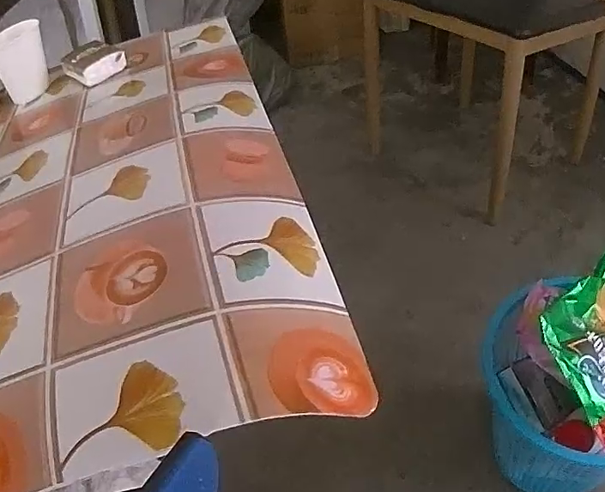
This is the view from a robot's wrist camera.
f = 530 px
Prompt: Tell me the distance from the camera to pixel (x=353, y=191).
1) 2.136 meters
2) 0.581 meters
3) 1.114 meters
Response: 3)

Prompt: Pixel (x=305, y=372) and pixel (x=198, y=208): which is further from the camera?
1) pixel (x=305, y=372)
2) pixel (x=198, y=208)
Response: 2)

Prompt: For pixel (x=42, y=197) and pixel (x=178, y=336), how much farther from the camera is the first?
1) 0.353 meters
2) 0.129 meters
3) 0.214 meters
Response: 2)

Prompt: Range to pixel (x=172, y=188)?
1) 0.360 meters
2) 0.224 meters
3) 0.139 meters
4) 0.087 meters
Response: 1)

Prompt: how about pixel (x=40, y=259), is it farther than 0.1 meters from the camera
1) Yes
2) No
Response: 1)

